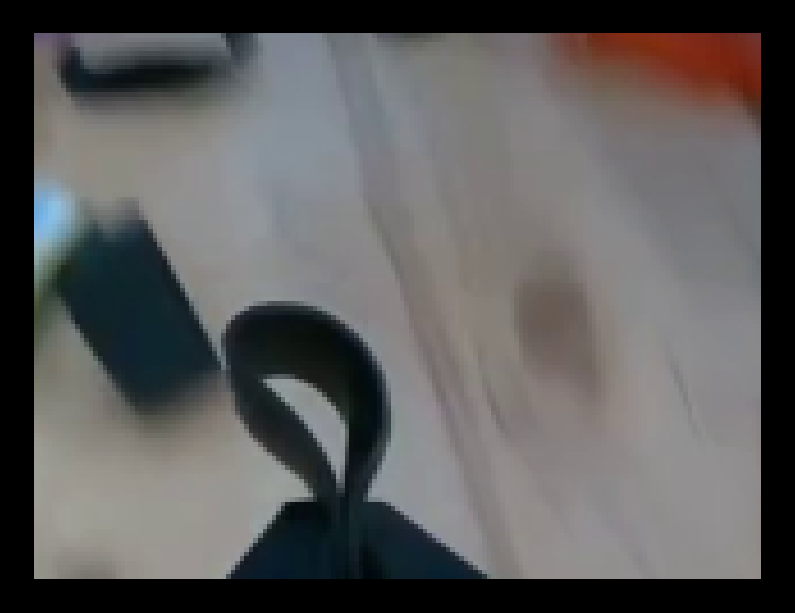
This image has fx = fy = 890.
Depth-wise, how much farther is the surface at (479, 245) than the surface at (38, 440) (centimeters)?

Around 3.4 cm

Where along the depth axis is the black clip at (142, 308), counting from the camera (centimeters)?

Around 17.8 cm

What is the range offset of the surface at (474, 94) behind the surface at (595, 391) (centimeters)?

Around 6.3 cm

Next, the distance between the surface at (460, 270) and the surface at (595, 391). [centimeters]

Around 4.3 cm

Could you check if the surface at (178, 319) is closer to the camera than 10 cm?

No

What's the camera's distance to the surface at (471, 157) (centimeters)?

Around 23.8 cm

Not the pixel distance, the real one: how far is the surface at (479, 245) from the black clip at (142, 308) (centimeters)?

Around 8.3 cm

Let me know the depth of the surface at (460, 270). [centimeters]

Around 21.4 cm

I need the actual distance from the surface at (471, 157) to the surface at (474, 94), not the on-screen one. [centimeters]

Around 2.6 cm

